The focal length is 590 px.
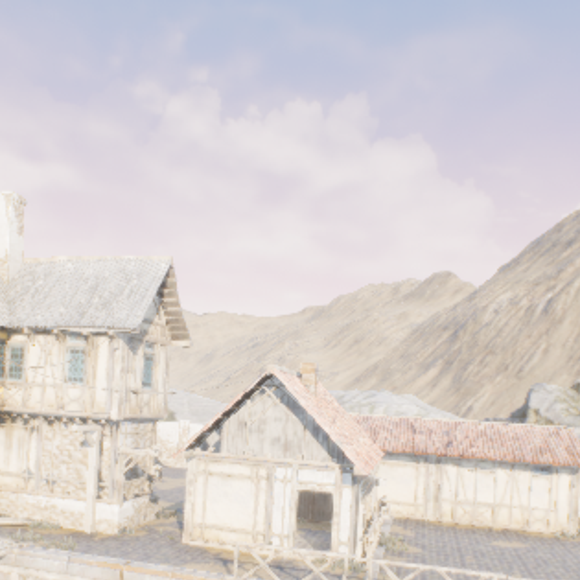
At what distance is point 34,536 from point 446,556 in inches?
538

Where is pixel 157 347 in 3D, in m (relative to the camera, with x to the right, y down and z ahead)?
(-5.18, 2.33, 22.53)

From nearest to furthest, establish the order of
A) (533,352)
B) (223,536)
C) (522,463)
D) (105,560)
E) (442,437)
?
(105,560)
(223,536)
(522,463)
(442,437)
(533,352)

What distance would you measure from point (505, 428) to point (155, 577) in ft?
62.8

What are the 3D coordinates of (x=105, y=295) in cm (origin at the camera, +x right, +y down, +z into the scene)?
(-665, 33, 2106)

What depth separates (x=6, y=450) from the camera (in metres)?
20.6

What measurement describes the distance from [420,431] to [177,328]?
40.9 feet

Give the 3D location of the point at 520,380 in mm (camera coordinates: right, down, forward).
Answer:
(23758, 9849, 62021)

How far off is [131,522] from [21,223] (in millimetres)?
12512

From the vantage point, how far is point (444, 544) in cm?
2098

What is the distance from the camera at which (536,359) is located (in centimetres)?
6381

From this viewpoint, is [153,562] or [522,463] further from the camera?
[522,463]

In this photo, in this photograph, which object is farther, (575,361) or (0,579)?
(575,361)

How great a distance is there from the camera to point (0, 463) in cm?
2053

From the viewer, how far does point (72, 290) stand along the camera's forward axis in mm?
21597

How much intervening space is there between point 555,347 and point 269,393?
177ft

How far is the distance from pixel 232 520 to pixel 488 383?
51761mm

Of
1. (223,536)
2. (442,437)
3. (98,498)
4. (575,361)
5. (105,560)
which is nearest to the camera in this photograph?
(105,560)

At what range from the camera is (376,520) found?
18756 millimetres

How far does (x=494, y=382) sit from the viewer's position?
64.2 metres

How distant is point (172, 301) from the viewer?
75.4 feet

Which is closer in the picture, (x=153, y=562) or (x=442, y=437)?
(x=153, y=562)

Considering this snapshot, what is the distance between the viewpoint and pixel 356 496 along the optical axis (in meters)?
17.5
